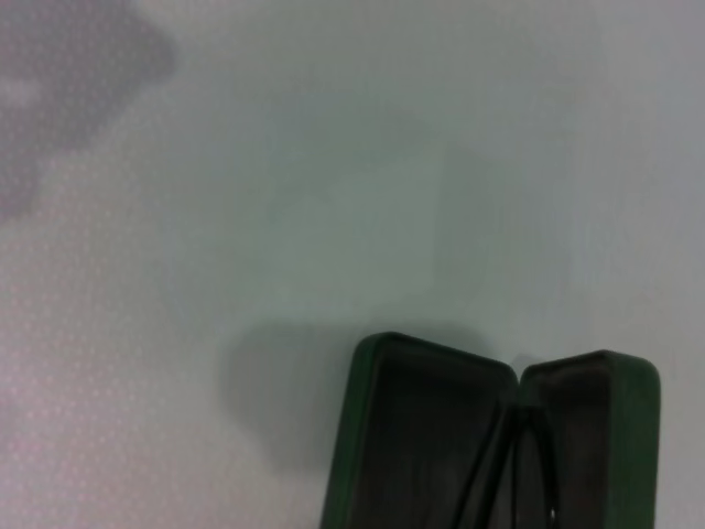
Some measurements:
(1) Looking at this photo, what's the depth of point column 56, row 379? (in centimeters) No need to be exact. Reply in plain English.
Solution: From the viewpoint of this photo, point column 56, row 379 is 21 cm away.
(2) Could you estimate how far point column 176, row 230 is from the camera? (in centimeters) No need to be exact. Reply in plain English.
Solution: The camera is separated from point column 176, row 230 by 23 cm.
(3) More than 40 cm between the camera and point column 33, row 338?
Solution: No.
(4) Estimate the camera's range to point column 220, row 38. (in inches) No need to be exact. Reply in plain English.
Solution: Relative to the camera, point column 220, row 38 sits at a depth of 10 in.
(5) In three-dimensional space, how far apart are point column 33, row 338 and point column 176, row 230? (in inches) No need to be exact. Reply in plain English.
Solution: The vector from point column 33, row 338 to point column 176, row 230 has a length of 2 in.
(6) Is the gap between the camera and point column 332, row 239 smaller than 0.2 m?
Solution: No.
